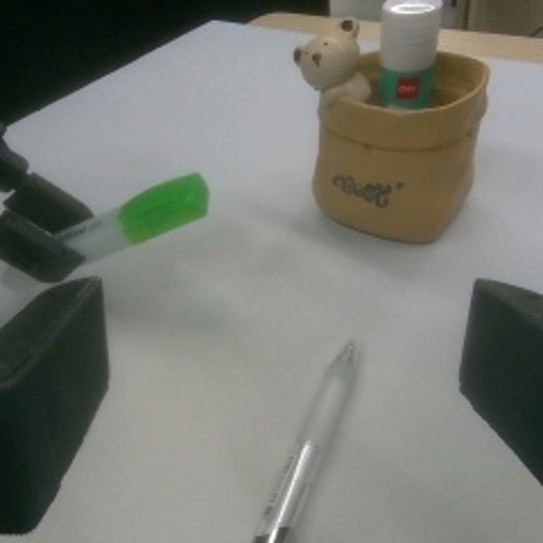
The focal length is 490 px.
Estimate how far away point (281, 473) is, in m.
0.185
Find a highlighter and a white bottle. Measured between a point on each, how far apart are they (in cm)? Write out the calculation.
Highlighter: pixel (139, 222), depth ≈ 22.7 cm
White bottle: pixel (408, 53), depth ≈ 22.2 cm
Offset across the image ≈ 14.5 cm
Depth offset = 22.7 − 22.2 = 0.5 cm
Total distance = √(offset across the image² + depth offset²) = √(14.5² + 0.5²) = 14.5 cm
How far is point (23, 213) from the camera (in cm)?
25.1
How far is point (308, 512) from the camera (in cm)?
17.5
